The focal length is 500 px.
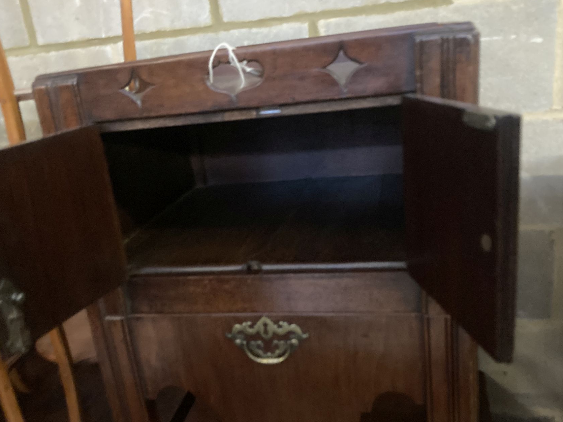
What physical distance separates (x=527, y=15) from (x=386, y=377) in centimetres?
72

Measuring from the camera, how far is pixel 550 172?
1.01 meters

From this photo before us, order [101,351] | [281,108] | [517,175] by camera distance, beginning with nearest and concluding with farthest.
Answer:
1. [517,175]
2. [281,108]
3. [101,351]

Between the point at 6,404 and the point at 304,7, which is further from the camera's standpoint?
the point at 304,7

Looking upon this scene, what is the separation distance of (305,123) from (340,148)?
3.8 inches

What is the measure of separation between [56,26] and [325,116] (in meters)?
0.66

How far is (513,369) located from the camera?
3.70ft

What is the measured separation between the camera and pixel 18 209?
0.57 metres

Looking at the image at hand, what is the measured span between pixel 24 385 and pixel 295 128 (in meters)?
0.88

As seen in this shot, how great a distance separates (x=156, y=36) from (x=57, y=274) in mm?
682

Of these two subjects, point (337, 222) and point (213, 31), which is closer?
point (337, 222)

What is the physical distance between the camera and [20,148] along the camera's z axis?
57 centimetres

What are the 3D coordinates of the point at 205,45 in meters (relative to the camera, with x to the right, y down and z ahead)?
(-0.17, -0.37, 1.11)

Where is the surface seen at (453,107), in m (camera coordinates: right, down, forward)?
(0.16, -0.10, 0.48)

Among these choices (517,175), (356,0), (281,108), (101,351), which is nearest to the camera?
(517,175)

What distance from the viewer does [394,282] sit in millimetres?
679

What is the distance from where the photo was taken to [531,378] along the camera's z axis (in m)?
1.13

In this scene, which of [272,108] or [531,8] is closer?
[272,108]

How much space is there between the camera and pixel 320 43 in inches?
24.4

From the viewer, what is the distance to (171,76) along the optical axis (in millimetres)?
669

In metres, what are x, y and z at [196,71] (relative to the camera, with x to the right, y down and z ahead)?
(-0.11, -0.19, 0.66)

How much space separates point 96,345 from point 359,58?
0.60 metres

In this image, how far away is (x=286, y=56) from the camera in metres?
0.63
